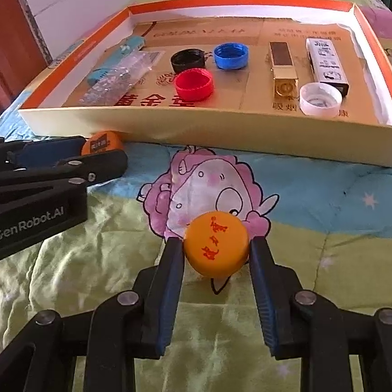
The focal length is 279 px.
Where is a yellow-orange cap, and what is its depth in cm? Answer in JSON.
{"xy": [216, 242], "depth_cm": 11.8}
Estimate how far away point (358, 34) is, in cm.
24.6
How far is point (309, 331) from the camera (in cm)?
6.4
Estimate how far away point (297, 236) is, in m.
0.136
